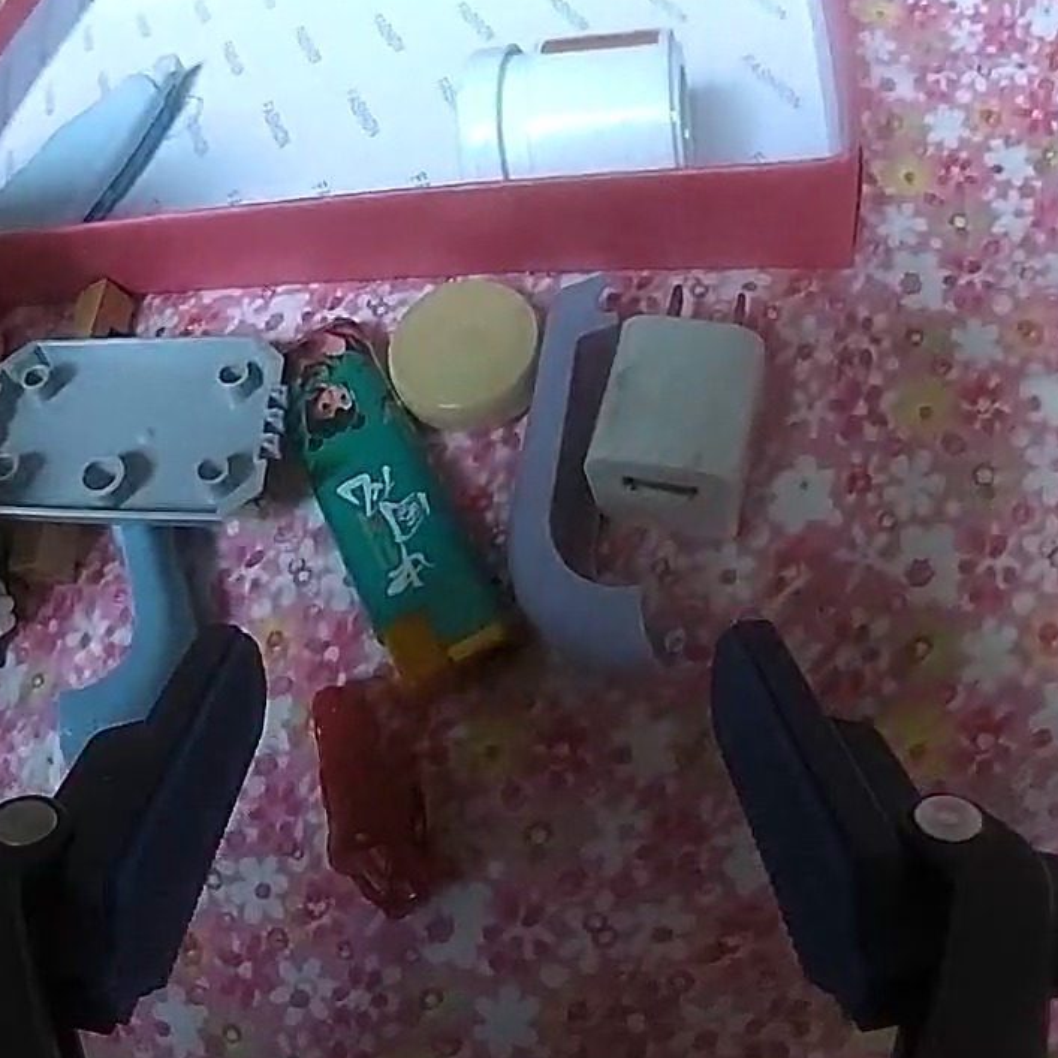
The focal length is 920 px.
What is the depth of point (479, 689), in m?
0.15
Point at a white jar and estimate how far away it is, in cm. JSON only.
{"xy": [575, 99], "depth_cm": 16.4}
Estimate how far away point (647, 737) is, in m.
0.14
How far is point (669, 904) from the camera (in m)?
0.13
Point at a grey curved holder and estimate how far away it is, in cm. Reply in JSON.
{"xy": [567, 505], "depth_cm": 15.2}
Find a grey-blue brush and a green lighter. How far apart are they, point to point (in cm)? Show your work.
Grey-blue brush: at (126, 428), depth ~ 17.7 cm
Green lighter: at (401, 514), depth ~ 16.3 cm
Offset in the image plane ~ 6.0 cm
Depth offset = 17.7 - 16.3 = 1.4 cm
Distance = sqrt(offset in the image plane**2 + depth offset**2) = sqrt(6.0**2 + 1.4**2) = 6.2 cm
